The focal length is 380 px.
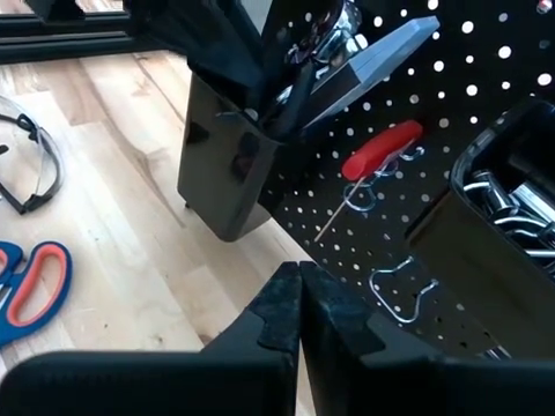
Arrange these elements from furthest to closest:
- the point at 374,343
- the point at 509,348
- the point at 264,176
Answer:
the point at 264,176, the point at 509,348, the point at 374,343

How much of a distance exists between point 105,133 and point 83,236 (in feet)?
0.467

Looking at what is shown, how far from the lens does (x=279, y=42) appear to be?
28.3 cm

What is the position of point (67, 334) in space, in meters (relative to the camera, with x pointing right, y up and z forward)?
(-0.165, -0.099, 0.286)

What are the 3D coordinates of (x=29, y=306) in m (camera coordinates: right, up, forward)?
(-0.198, -0.079, 0.288)

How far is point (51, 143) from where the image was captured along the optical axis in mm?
389

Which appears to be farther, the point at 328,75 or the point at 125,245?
the point at 125,245

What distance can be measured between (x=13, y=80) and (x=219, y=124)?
0.327 meters

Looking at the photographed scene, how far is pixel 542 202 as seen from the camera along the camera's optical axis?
20.4 centimetres

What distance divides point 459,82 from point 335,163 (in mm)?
109

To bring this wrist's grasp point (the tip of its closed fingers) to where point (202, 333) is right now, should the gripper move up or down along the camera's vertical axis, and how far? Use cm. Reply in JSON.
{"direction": "down", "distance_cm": 9.0}

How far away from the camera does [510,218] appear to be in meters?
0.195

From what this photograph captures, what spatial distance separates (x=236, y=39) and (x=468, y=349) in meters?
0.288

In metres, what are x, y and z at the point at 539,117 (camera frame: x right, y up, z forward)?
(0.137, 0.048, 0.201)

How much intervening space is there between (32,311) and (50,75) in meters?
0.307

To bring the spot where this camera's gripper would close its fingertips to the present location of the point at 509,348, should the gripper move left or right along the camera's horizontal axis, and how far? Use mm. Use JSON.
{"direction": "right", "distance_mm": 86}

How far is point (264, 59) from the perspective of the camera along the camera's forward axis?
0.238 metres

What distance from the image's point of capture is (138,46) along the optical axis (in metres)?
0.534

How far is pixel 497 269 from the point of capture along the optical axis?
140mm

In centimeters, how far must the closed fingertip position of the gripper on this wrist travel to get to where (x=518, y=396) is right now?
7.5

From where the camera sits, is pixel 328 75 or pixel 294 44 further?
pixel 294 44

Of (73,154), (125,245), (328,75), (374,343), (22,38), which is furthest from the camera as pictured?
(22,38)

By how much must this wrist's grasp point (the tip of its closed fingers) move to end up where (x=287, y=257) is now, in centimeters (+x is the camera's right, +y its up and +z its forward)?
(0.4, -3.4, 29.6)

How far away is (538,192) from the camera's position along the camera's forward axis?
0.207m

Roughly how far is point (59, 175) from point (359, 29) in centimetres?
31.2

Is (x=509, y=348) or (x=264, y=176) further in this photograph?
(x=264, y=176)

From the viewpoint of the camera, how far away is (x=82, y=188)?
36.9 centimetres
